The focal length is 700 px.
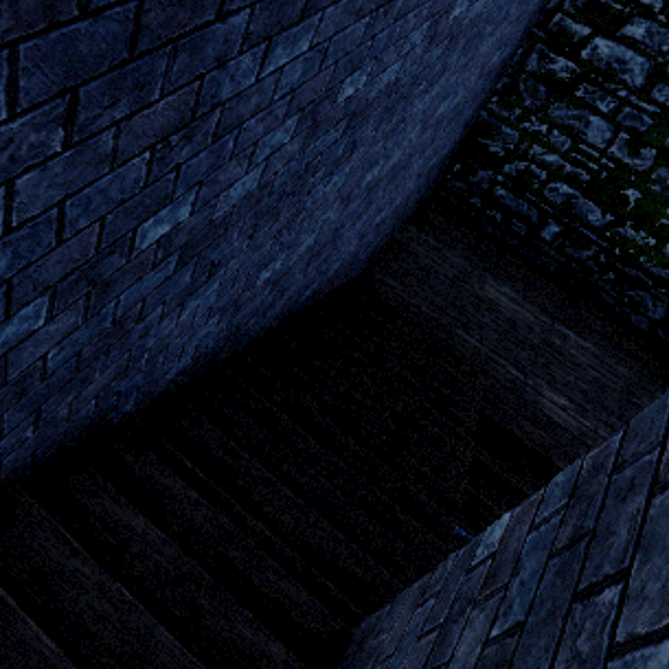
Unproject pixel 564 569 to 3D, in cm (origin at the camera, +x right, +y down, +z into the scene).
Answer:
(50, 51, 181)

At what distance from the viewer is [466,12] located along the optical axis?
4750 mm

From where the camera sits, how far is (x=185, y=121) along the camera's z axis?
2.10 metres

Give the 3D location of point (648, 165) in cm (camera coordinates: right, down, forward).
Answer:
(386, -222, 939)

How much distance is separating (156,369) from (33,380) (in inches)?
53.3

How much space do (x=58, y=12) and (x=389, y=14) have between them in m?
2.31

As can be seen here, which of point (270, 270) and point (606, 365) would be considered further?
point (606, 365)

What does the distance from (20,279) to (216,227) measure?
50.9 inches

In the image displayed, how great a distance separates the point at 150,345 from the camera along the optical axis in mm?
3345

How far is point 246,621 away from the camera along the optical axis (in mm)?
3089

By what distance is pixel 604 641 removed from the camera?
57.0 inches

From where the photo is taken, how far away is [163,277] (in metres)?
2.87

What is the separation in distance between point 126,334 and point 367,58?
180 centimetres

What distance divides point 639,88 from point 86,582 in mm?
8602

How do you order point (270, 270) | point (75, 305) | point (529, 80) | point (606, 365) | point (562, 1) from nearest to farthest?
point (75, 305) → point (270, 270) → point (562, 1) → point (529, 80) → point (606, 365)

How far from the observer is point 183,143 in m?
2.19

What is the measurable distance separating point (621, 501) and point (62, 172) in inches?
60.0

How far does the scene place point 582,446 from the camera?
9.21 metres

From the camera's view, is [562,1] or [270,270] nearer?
[270,270]

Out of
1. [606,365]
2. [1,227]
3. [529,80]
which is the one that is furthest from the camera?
[606,365]

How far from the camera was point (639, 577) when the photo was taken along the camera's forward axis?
58.3 inches

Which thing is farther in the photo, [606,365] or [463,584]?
[606,365]

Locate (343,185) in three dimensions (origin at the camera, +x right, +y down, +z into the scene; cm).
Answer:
(4, -107, 491)
